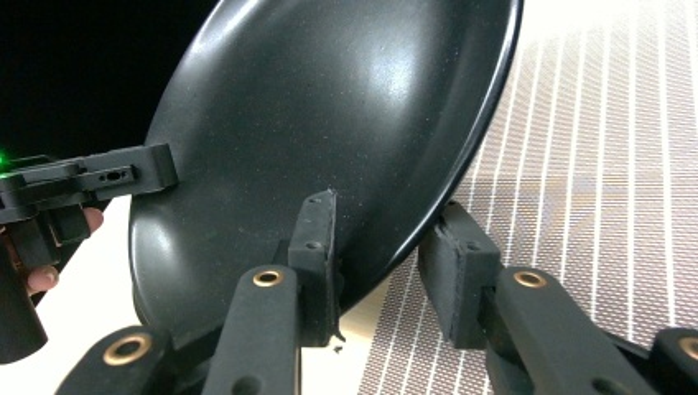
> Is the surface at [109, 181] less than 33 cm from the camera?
Yes
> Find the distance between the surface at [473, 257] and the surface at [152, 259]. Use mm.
Roughly 162 mm
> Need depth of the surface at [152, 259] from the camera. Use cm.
Roughly 17.6 cm
